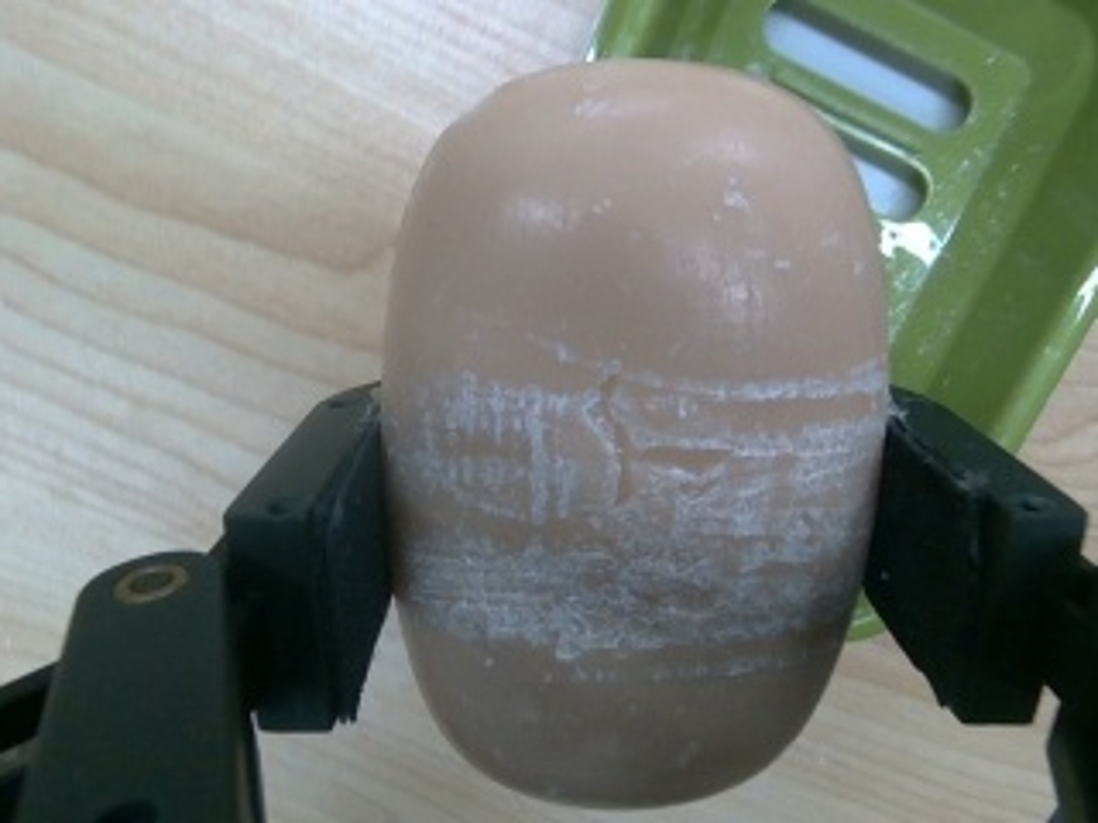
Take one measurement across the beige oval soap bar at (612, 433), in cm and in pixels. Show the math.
Physical span ≈ 5.3 cm
Edge pixels: (386, 433), (880, 433)
Span in the image = 880 - 386 = 494 px
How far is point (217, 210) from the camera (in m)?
0.146
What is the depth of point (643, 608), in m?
0.076
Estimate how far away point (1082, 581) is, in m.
0.071
